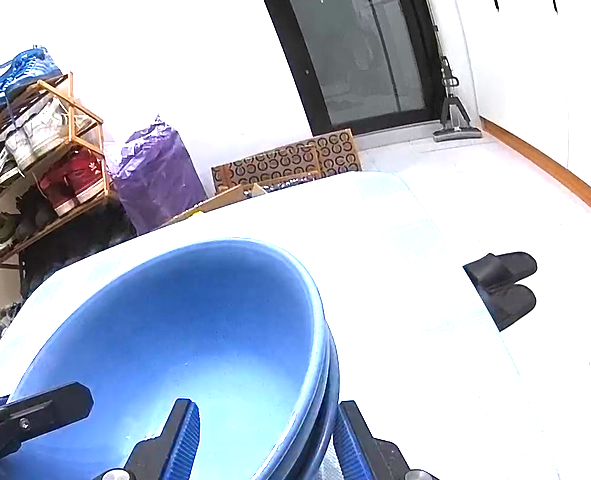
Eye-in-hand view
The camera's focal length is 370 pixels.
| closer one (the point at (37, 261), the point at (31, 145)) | The point at (31, 145) |
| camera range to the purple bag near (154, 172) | 96.3 centimetres |
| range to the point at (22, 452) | 11.9 centimetres |
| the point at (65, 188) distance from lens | 100.1 centimetres |
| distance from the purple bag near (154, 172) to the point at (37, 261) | 74.1 centimetres |
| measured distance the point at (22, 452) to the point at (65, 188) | 109.8 centimetres |
